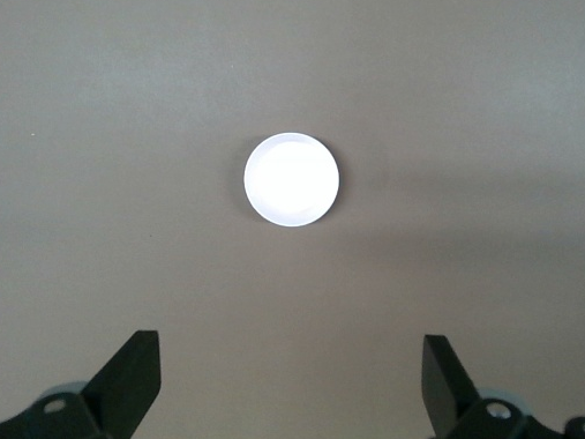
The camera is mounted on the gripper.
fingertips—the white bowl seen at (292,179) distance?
Estimated at 44.7 cm.
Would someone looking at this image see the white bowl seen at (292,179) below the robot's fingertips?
No.
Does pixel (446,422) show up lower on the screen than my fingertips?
Yes.
